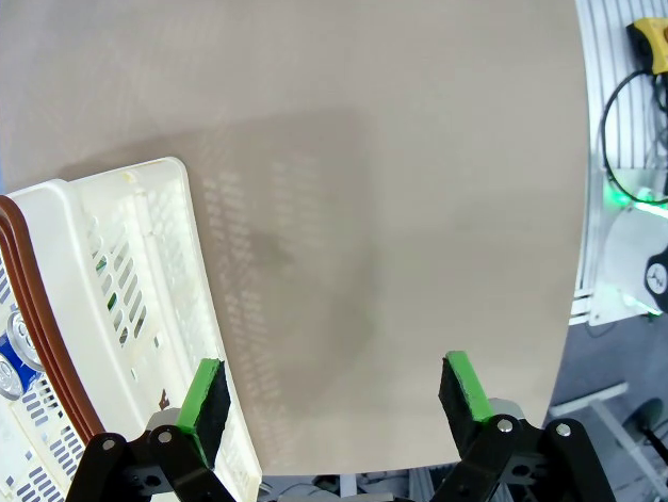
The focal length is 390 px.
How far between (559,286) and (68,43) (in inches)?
21.20

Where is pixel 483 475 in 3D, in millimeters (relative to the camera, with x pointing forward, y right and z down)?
(72, 34, 50)

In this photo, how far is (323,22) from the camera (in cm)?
27.3

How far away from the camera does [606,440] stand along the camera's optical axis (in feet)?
5.10

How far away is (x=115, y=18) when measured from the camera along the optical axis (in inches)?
10.35

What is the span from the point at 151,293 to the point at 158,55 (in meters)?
0.20

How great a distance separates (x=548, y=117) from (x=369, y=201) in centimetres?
18.1

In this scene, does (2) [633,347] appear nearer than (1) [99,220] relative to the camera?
No

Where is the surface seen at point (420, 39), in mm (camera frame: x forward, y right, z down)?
(277, 70, -171)

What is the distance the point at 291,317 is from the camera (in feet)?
1.15

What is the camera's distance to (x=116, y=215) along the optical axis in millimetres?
199

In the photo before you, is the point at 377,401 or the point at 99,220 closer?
the point at 99,220

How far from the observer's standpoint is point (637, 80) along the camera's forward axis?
39.7 centimetres

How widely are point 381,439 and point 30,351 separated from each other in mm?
360

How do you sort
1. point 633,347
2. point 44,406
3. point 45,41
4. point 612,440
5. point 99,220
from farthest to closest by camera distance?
point 612,440 → point 633,347 → point 44,406 → point 45,41 → point 99,220

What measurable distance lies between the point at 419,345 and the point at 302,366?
0.12 meters

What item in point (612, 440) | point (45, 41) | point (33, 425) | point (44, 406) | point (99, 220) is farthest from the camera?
point (612, 440)

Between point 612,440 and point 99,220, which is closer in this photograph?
point 99,220

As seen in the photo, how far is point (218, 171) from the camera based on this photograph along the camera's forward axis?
0.31 m

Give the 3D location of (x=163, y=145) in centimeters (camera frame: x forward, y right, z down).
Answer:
(30.1, -14.5, -9.1)

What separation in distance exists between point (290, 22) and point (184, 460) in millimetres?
303

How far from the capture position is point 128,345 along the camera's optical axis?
195 millimetres

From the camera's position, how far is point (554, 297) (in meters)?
0.35
